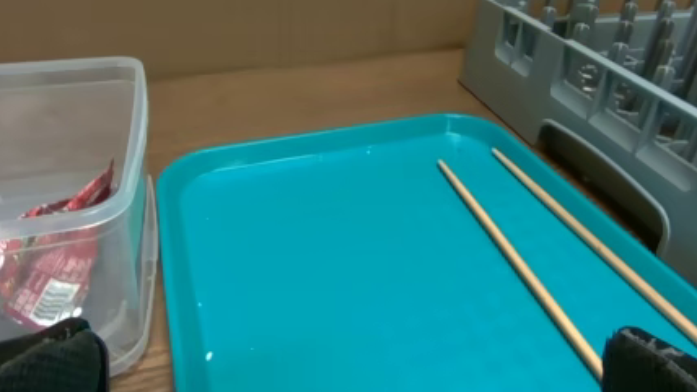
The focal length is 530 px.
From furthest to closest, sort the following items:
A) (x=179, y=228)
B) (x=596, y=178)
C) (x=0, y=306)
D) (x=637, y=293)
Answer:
(x=596, y=178), (x=179, y=228), (x=637, y=293), (x=0, y=306)

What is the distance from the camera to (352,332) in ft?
1.019

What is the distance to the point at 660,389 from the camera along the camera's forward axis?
0.080 metres

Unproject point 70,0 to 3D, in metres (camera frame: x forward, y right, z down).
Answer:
(0.512, -0.276, -0.194)

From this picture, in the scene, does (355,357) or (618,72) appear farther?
(618,72)

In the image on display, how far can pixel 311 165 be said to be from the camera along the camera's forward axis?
0.448 metres

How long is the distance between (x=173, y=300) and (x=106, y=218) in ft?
0.319

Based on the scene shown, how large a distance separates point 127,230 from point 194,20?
38.3 centimetres

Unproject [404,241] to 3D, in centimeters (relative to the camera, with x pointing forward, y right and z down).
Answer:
(37.6, 3.9, 3.2)

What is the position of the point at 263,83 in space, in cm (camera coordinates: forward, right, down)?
(58.1, -9.5, -12.5)

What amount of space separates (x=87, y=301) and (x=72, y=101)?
0.556 feet

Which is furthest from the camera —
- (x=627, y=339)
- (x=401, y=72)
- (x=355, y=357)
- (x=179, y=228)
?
(x=401, y=72)

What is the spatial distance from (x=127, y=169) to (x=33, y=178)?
181mm

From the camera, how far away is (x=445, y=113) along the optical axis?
54.0 centimetres

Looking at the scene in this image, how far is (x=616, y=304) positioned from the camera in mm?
332

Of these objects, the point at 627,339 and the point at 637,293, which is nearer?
the point at 627,339

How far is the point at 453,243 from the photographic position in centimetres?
37.5

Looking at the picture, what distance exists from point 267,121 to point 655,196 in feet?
1.101

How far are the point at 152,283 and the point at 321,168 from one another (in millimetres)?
173

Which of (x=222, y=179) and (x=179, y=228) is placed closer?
(x=179, y=228)

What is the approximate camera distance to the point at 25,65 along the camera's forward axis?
1.138ft

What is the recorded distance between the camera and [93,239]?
232 millimetres

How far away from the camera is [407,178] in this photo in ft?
1.432
